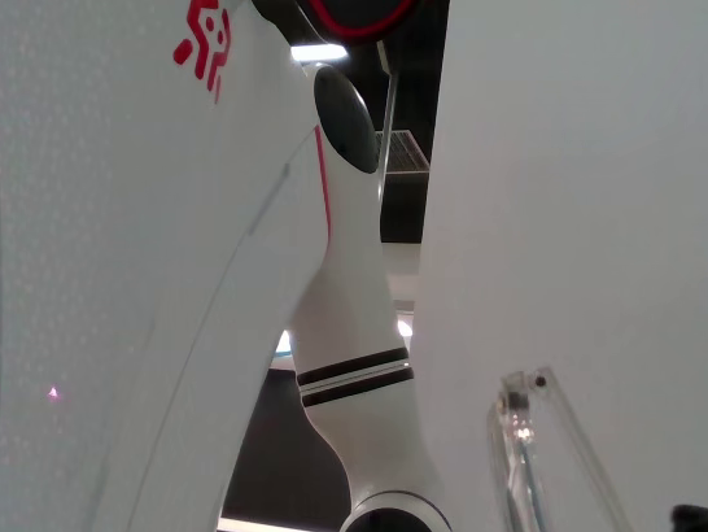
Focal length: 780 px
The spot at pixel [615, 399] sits 26 inches from the camera.
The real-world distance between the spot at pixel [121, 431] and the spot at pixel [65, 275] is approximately 2 inches.
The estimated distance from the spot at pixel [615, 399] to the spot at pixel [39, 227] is 23 inches.
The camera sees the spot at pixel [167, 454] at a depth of 9 inches.
